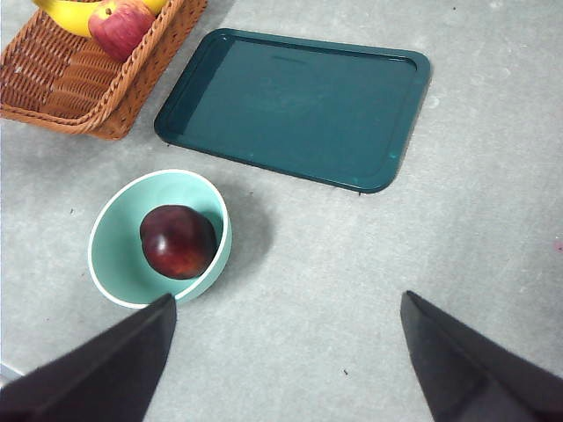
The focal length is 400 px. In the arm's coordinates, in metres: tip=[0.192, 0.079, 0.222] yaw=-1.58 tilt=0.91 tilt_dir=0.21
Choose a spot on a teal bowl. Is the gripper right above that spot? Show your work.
Teal bowl: pixel (121, 274)
Where the gripper would land: (360, 379)
Offset right in the image ≈ -0.195 m
Offset up in the image ≈ 0.084 m
Image right, in the arm's axes = (cos(yaw), sin(yaw)) = (cos(-1.58), sin(-1.58)) = (-0.009, -1.000)
Image up, in the arm's axes = (-sin(yaw), cos(yaw)) = (1.000, -0.009)
Move = offset right × image right + offset up × image up = -0.195 × (-0.009, -1.000) + 0.084 × (1.000, -0.009) = (0.086, 0.194) m
Target = tip + move = (0.192, 0.079) + (0.086, 0.194) = (0.278, 0.273) m
Length of the move = √(0.086² + 0.194²) = 0.212 m
Lined up (within 0.02 m)? 0.212 ≥ 0.02, so no
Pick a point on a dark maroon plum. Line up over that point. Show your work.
Dark maroon plum: pixel (179, 241)
Where the gripper would land: (360, 379)
Offset right in the image ≈ -0.129 m
Offset up in the image ≈ 0.097 m
Image right, in the arm's axes = (cos(yaw), sin(yaw)) = (cos(-1.58), sin(-1.58)) = (-0.009, -1.000)
Image up, in the arm's axes = (-sin(yaw), cos(yaw)) = (1.000, -0.009)
Move = offset right × image right + offset up × image up = -0.129 × (-0.009, -1.000) + 0.097 × (1.000, -0.009) = (0.098, 0.128) m
Target = tip + move = (0.192, 0.079) + (0.098, 0.128) = (0.290, 0.207) m
Length of the move = √(0.098² + 0.128²) = 0.161 m
Lined up before the move (within 0.02 m)? 0.161 ≥ 0.02, so no
